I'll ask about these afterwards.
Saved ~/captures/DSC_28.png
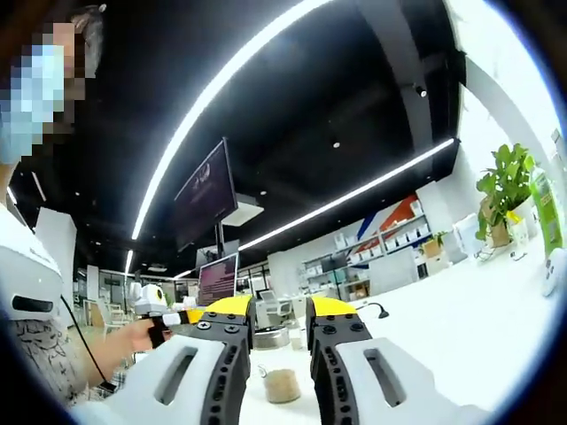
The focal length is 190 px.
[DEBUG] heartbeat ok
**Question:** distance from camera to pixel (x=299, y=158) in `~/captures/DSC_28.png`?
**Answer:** 3.0 m

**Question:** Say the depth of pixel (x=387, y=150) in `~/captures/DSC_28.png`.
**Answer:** 3.1 m

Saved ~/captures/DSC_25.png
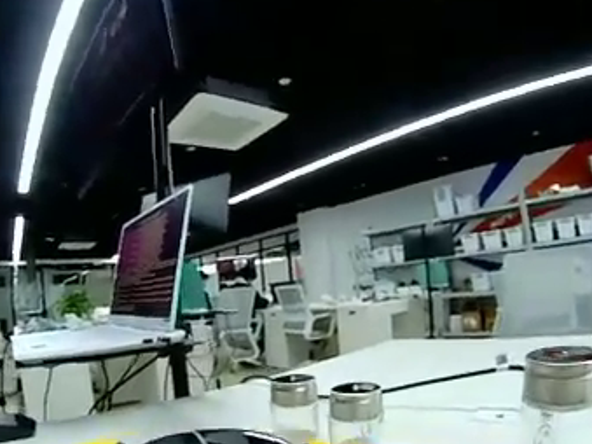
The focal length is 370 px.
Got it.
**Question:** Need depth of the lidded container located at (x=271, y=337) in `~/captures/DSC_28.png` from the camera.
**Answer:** 0.2 m

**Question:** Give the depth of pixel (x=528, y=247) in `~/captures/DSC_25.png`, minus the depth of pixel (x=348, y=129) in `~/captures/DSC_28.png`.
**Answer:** 1.6 m

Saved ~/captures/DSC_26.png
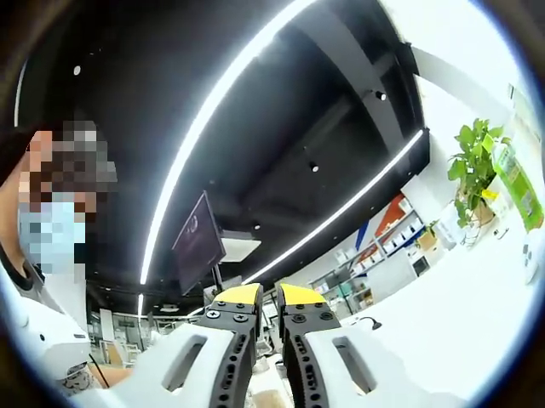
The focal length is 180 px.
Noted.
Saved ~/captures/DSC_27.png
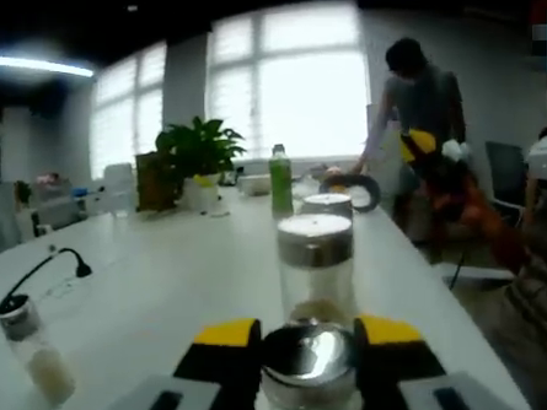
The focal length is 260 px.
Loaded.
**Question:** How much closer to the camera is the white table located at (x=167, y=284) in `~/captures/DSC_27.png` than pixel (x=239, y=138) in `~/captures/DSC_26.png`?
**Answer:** 1.9 m

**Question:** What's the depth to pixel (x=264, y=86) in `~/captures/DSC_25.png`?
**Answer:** 3.3 m

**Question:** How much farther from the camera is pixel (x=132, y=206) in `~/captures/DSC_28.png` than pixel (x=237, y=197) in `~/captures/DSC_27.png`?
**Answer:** 1.8 m

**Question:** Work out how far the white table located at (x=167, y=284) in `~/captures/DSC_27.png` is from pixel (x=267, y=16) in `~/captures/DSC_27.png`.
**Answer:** 3.0 m

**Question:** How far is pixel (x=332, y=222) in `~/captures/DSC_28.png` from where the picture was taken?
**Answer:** 5.4 m

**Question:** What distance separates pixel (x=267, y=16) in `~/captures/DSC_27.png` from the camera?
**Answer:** 2.3 m

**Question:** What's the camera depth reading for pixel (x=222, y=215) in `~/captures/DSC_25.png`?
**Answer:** 1.9 m

